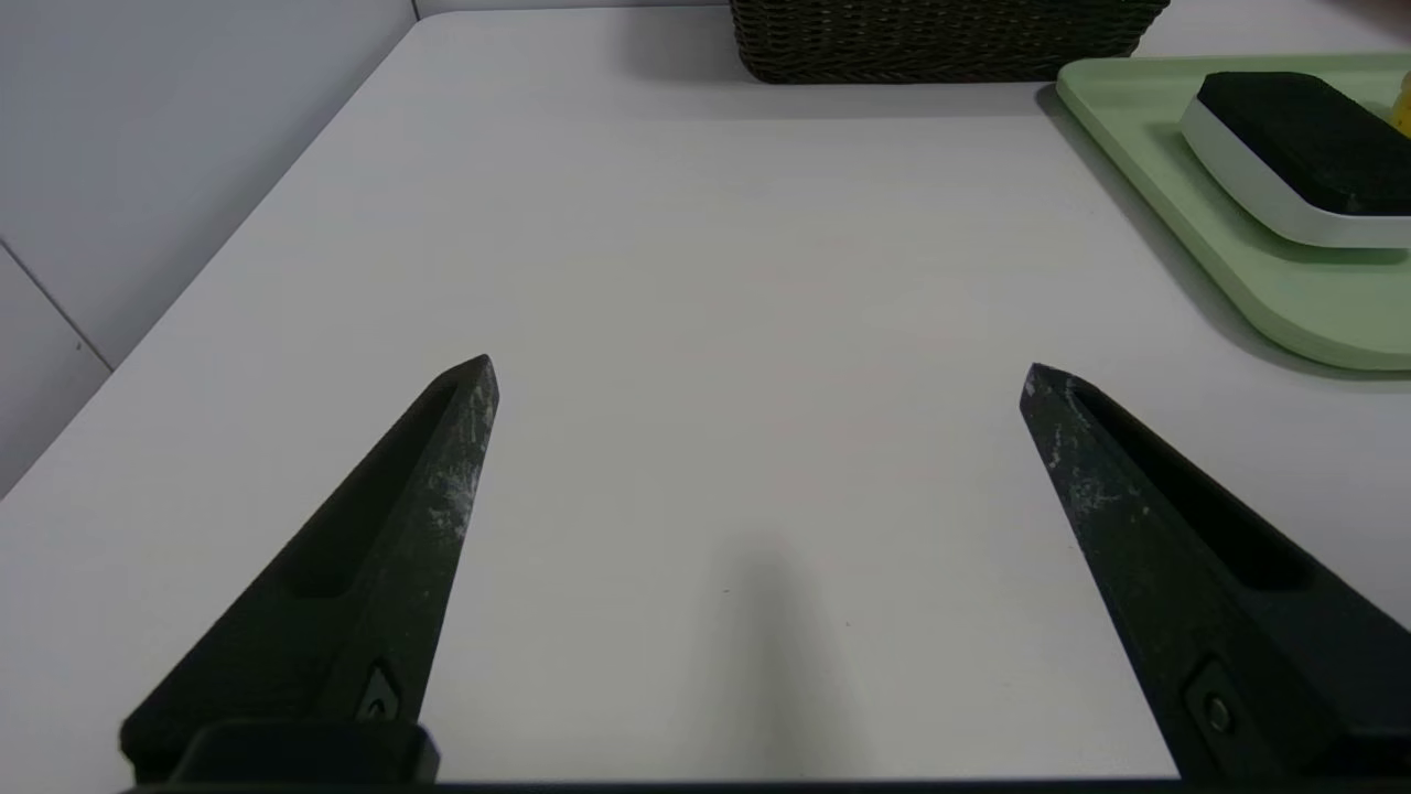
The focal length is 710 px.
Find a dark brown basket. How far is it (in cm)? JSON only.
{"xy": [810, 40], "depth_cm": 40.8}
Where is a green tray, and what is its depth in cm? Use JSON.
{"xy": [1320, 296], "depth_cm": 27.3}
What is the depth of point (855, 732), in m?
0.17
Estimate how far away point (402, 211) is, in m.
0.34
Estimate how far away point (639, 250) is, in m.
0.31
